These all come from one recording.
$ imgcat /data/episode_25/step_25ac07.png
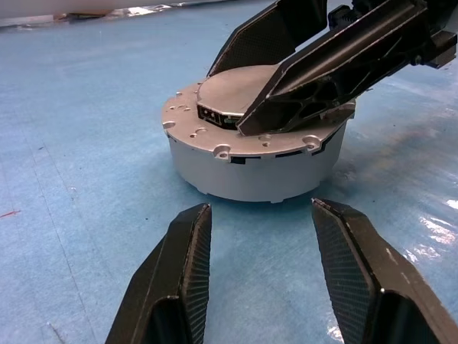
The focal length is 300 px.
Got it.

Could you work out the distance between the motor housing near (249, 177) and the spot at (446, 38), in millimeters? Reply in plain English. They're about 95 mm apart.
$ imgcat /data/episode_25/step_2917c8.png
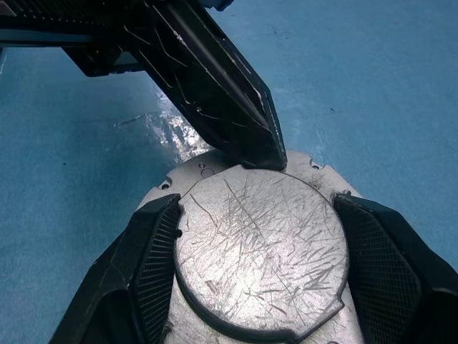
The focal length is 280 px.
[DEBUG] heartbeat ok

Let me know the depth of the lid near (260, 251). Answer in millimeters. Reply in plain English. Maybe 84 mm.
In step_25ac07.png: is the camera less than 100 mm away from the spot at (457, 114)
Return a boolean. false
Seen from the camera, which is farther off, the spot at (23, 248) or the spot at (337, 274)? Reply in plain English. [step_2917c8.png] My answer is the spot at (23, 248).
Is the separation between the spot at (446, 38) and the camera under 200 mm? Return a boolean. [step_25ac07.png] true
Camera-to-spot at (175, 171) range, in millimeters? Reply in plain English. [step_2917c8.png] I'd estimate 112 mm.
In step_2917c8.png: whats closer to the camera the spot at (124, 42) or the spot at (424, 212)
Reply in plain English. The spot at (124, 42) is closest.
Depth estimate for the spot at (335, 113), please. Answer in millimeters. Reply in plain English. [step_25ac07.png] Its depth is about 131 mm.
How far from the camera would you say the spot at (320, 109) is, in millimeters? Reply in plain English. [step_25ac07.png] Roughly 117 mm.
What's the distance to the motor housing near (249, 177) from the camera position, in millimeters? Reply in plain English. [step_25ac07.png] That's 123 mm.
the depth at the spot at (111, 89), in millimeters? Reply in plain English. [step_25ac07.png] It's 268 mm away.
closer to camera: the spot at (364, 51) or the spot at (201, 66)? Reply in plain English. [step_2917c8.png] Pretty sure it's the spot at (201, 66).
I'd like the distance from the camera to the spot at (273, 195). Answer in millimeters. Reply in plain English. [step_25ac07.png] I'd estimate 130 mm.
